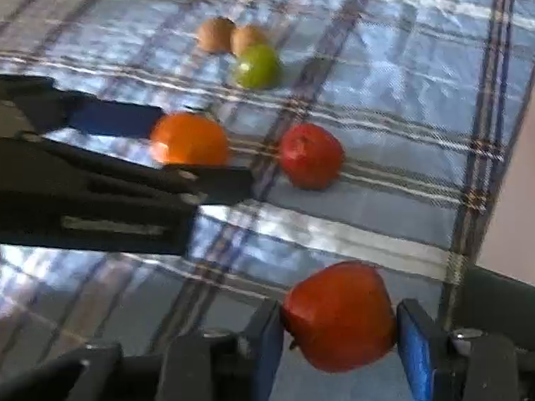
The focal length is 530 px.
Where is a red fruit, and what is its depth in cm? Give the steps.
Position in the image: (338, 318)
Edge pixels: (320, 270), (360, 368)
Apparent size = √((360 - 320)² + (368 - 270)²) = 106 px
Actual size ≈ 2.7 cm
Depth = focal length · actual size / apparent size = 530 · 2.7 / 106 = 13.5 cm
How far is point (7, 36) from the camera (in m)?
0.385
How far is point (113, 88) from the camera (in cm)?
31.7
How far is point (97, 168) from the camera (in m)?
0.173
